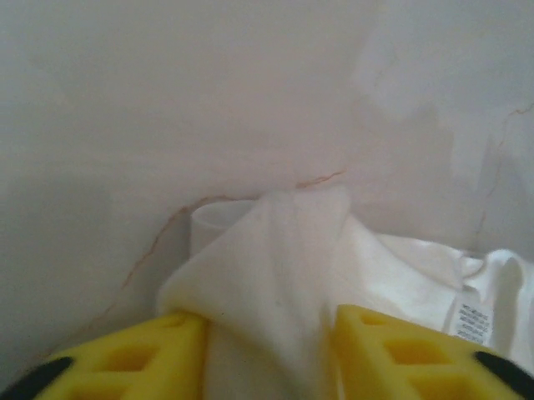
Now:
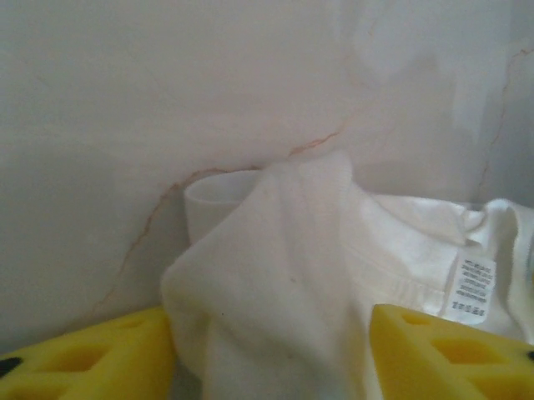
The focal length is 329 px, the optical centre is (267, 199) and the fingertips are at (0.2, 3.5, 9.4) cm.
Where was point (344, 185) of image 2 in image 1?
[339, 217]
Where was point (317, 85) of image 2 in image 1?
[324, 127]
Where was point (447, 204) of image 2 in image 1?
[444, 248]
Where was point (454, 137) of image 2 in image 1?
[453, 186]
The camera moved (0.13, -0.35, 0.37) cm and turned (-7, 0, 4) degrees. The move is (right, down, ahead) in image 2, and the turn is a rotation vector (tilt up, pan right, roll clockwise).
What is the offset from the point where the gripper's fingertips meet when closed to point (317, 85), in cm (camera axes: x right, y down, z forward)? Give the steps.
Same point in image 1: (324, 127)
Lens distortion: small
Corrected for the turn = (324, 127) rotated by (7, 0, -4) degrees = (319, 80)
Disparity in y = 80 − 85 = -5 px, too small to triangulate
Estimated depth ≈ 12.0 cm
Right of the camera = (x − centre x) × depth ÷ focal length = (317 − 267) × 12.0 ÷ 329 = 1.8 cm
Down from the camera = (y − centre y) × depth ÷ focal length = (85 − 199) × 12.0 ÷ 329 = -4.2 cm
From the fingertips = (right, down, depth) − fingertips = (1.8, -4.2, 12.0) − (0.2, 3.5, 9.4) = (1.6, -7.7, 2.6) cm
Between the fingers? no
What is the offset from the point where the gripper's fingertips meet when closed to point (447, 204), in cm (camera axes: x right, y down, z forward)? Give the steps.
Same point in image 1: (444, 248)
Lens distortion: small
Corrected for the turn = (444, 248) rotated by (7, 0, -4) degrees = (444, 195)
Disparity in y = 195 − 204 = -9 px, too small to triangulate
Estimated depth ≈ 16.5 cm
Right of the camera = (x − centre x) × depth ÷ focal length = (447 − 267) × 16.5 ÷ 329 = 9.0 cm
Down from the camera = (y − centre y) × depth ÷ focal length = (204 − 199) × 16.5 ÷ 329 = 0.3 cm
From the fingertips = (right, down, depth) − fingertips = (9.0, 0.3, 16.5) − (0.2, 3.5, 9.4) = (8.8, -3.2, 7.1) cm
Between the fingers? no
